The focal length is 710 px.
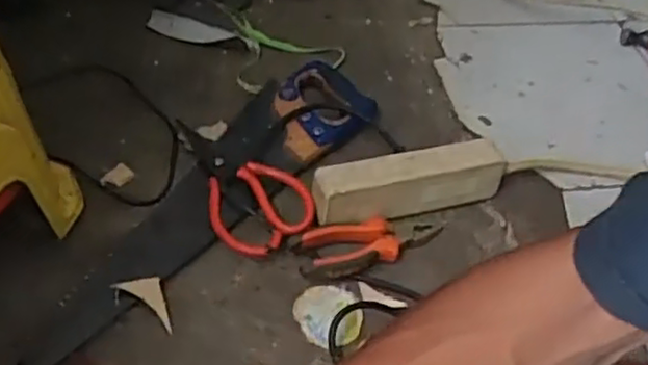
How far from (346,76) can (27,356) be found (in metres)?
0.488

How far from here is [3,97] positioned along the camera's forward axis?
1.767 feet

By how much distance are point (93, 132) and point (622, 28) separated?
72.4cm

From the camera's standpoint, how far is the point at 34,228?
644 millimetres

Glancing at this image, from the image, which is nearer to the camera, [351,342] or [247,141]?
[351,342]

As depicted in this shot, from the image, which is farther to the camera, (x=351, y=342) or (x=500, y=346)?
(x=351, y=342)

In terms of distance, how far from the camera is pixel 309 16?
93.0 centimetres

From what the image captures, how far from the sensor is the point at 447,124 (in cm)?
85.3

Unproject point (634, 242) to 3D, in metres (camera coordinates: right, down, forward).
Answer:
(0.153, 0.029, 0.361)

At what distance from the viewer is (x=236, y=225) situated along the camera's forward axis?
693 millimetres

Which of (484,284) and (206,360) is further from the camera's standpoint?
(206,360)

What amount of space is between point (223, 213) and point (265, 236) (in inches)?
2.03

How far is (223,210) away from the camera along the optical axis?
702 millimetres

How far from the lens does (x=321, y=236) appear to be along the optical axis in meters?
0.685

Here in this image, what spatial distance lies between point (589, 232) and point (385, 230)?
12.63 inches

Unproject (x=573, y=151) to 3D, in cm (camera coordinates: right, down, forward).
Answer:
(28.7, -3.6, 83.7)

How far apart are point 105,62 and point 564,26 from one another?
2.039ft

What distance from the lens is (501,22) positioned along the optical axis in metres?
0.995

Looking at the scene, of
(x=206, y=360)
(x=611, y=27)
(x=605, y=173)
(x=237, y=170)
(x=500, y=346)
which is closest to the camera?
(x=500, y=346)

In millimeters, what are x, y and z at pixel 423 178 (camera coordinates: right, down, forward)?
(98, -4, 711)

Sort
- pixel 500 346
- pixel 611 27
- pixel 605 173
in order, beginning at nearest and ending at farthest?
1. pixel 500 346
2. pixel 605 173
3. pixel 611 27

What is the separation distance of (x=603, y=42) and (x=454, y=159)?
0.405 meters

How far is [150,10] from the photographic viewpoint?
88.1 centimetres
